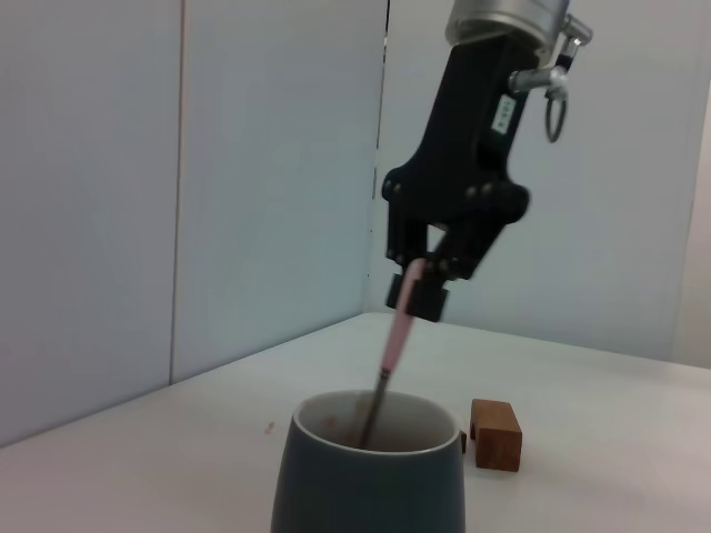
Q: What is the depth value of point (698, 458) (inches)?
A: Approximately 20.2 in
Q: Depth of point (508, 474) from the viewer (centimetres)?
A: Approximately 46.7 cm
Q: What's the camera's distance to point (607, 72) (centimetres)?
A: Approximately 80.4 cm
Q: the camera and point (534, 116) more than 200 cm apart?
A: No
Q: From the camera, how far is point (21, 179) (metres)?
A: Approximately 0.441 m
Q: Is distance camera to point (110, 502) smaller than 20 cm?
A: No
